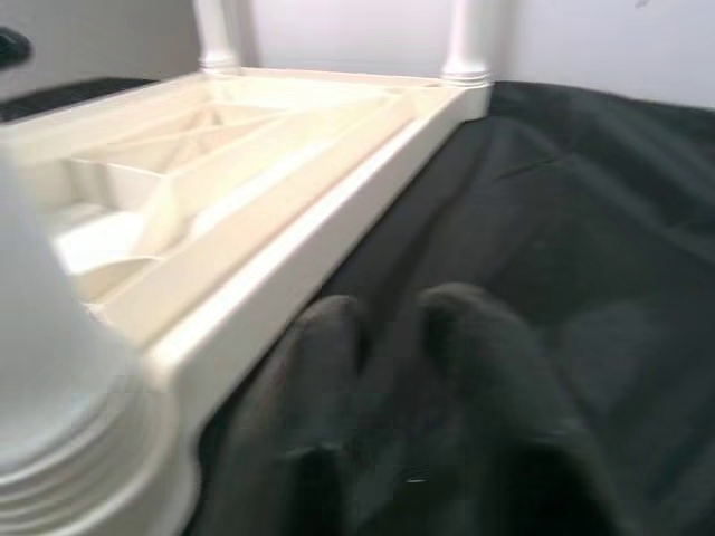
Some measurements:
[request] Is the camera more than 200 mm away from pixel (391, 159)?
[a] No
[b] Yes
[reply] b
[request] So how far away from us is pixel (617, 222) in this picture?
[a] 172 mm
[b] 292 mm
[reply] b
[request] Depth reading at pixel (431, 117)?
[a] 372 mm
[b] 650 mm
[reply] a
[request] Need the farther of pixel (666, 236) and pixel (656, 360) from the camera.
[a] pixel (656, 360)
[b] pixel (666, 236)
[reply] b
